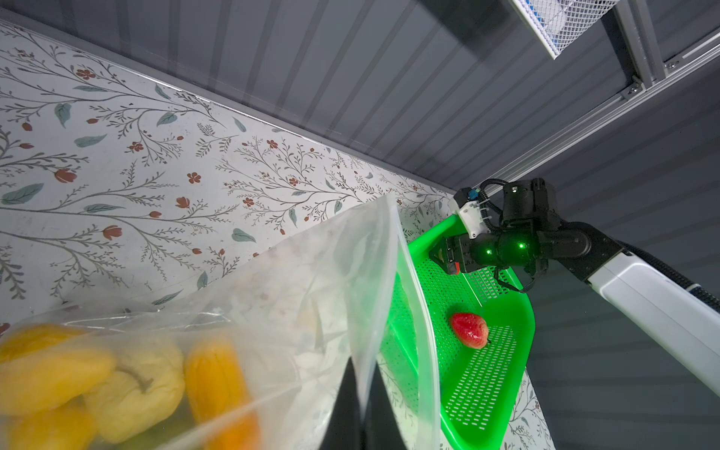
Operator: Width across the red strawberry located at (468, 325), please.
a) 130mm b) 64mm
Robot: b) 64mm
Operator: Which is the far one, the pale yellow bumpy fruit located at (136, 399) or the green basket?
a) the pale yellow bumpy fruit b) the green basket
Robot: b) the green basket
